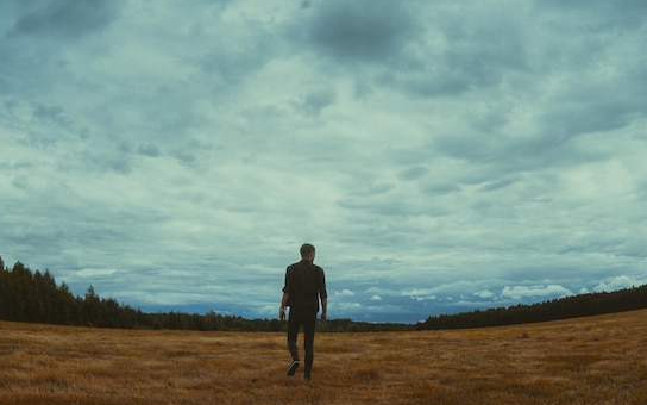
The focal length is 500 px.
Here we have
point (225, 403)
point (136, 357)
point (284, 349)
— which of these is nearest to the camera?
point (225, 403)

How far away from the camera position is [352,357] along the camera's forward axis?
65.4 ft

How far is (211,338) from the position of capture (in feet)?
116

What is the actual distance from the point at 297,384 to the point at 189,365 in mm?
5271

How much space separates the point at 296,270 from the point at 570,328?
37.2m

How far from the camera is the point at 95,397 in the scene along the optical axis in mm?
8856

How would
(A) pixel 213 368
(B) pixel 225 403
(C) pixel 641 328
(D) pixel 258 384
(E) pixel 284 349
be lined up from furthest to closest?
(C) pixel 641 328 > (E) pixel 284 349 > (A) pixel 213 368 > (D) pixel 258 384 > (B) pixel 225 403

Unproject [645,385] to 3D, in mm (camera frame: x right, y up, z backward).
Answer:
(6216, -3544, -9908)

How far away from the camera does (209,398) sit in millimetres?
9684

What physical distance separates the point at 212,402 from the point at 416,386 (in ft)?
16.0

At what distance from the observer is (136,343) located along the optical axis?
82.8ft

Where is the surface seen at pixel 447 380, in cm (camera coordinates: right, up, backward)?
(314, -452, -1281)

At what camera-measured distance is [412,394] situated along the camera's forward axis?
34.9ft

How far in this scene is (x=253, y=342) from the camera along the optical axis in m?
30.0

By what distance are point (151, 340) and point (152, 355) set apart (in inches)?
462

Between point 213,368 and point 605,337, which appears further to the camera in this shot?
point 605,337

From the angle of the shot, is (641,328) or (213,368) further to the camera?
(641,328)

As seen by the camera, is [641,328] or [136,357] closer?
[136,357]

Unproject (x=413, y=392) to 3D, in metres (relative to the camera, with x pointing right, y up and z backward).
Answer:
(1.91, -4.06, -10.74)

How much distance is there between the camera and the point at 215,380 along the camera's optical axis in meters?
12.4

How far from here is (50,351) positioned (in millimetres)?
17715

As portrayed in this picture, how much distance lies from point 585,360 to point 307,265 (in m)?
9.89

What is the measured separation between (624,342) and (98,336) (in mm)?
32313
